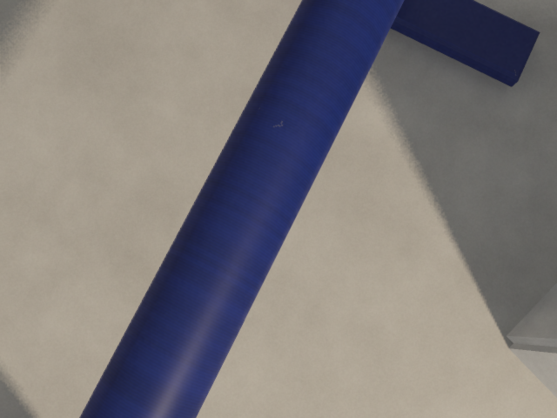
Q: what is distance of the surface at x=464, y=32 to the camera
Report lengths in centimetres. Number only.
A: 32.6
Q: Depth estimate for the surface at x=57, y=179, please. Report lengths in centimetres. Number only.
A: 31.5
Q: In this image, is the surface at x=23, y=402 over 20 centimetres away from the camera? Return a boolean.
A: True
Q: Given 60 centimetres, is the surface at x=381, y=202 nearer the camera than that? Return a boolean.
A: True
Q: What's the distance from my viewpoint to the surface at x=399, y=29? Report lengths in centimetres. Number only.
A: 33.2
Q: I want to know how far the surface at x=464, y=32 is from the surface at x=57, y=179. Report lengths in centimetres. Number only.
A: 21.7
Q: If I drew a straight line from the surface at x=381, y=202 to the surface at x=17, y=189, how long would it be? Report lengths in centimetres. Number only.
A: 17.9
